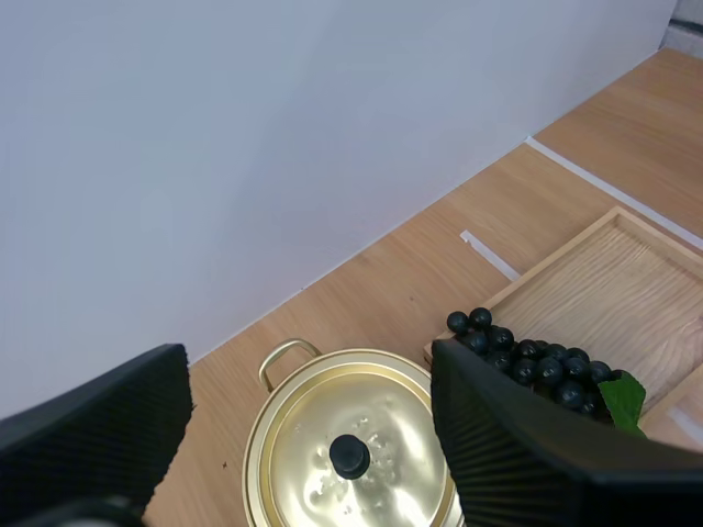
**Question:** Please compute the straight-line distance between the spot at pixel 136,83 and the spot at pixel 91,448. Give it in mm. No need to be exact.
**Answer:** approx 242 mm

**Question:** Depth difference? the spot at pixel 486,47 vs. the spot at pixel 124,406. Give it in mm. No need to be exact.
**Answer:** By about 319 mm.

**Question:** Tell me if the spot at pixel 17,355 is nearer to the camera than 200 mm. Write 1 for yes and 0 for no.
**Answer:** 0

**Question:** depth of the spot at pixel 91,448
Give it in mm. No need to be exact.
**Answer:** Looks like 77 mm.

